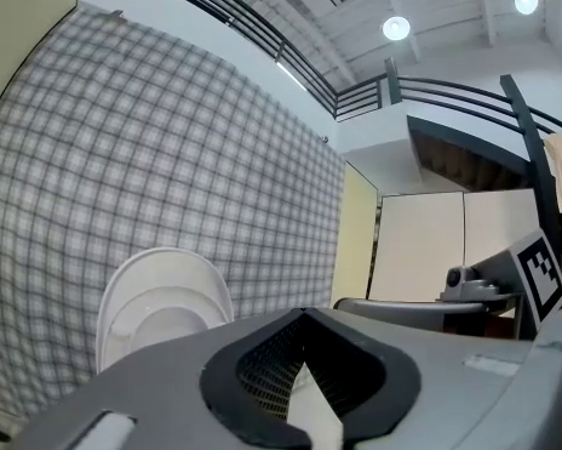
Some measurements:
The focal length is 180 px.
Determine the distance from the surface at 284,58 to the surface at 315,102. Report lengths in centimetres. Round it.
~75 cm.
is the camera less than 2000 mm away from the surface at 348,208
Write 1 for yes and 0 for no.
1
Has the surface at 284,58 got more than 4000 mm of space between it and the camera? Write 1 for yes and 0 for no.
0
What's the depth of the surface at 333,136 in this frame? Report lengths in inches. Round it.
~97 in.
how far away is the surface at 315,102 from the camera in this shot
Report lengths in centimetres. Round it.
~218 cm.
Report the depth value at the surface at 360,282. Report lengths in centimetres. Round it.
~154 cm.
